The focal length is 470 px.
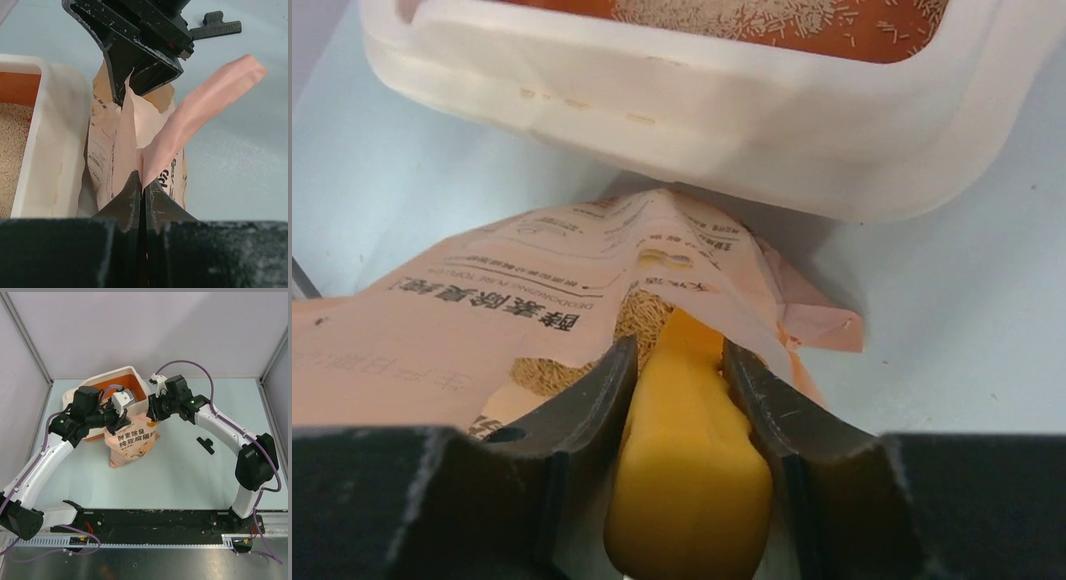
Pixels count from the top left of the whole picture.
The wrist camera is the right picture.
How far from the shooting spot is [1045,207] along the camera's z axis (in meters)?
0.268

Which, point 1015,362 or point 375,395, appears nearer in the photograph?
point 375,395

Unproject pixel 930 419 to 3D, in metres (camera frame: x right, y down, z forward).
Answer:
(0.152, 0.078, 0.289)

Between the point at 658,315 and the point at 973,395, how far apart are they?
230mm

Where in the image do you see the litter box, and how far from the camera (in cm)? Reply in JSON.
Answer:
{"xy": [691, 108], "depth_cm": 20.2}

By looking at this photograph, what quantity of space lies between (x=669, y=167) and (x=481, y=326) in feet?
0.394

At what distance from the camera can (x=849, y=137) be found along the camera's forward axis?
0.174 meters

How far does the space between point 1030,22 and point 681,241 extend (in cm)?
15.6

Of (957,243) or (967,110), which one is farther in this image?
(957,243)

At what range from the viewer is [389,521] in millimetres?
31

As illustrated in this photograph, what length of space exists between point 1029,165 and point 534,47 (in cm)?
27.6

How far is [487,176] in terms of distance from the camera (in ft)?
1.344

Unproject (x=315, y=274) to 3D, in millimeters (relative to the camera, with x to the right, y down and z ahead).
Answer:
(-386, -19, 490)

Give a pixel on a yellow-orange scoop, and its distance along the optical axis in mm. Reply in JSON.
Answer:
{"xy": [686, 482], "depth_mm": 73}

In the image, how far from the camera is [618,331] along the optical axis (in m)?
0.160

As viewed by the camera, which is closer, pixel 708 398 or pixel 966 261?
pixel 708 398

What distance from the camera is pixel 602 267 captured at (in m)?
0.197

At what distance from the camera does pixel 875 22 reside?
0.292m

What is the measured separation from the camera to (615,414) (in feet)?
0.305
